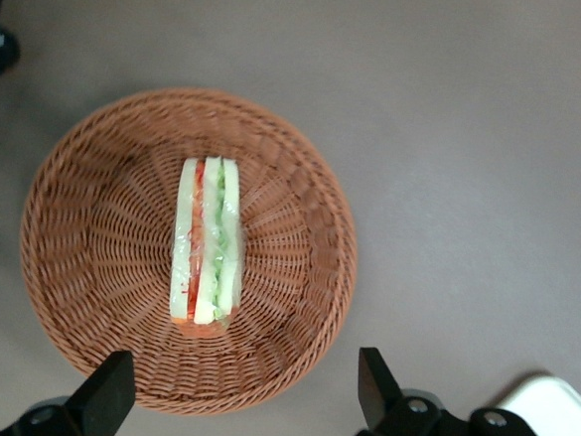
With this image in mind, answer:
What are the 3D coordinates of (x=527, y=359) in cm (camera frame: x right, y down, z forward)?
(25.9, 15.4, 40.9)

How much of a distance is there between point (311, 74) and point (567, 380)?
42.9 centimetres

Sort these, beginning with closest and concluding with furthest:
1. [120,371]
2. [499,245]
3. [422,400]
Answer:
[422,400]
[120,371]
[499,245]

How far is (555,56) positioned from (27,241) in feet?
1.703

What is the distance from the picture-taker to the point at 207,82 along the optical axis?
1.226ft

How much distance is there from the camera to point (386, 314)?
40.3cm

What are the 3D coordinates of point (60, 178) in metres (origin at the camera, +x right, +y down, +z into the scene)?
(-0.198, -0.034, 0.334)

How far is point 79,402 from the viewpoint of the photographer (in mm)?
110

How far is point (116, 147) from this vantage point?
0.349 metres

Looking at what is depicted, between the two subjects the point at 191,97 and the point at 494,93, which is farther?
the point at 494,93

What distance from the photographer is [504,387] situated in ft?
1.356

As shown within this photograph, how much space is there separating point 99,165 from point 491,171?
37.7cm

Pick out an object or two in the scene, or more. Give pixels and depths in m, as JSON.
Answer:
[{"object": "sandwich", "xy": [206, 243], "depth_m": 0.295}, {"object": "basket", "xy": [97, 223], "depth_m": 0.378}]

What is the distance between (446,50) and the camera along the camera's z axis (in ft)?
1.214

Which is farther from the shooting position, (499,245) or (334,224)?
(499,245)

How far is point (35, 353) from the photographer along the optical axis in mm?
407

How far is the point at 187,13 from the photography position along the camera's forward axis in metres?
0.366

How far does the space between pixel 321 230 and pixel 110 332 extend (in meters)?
0.232
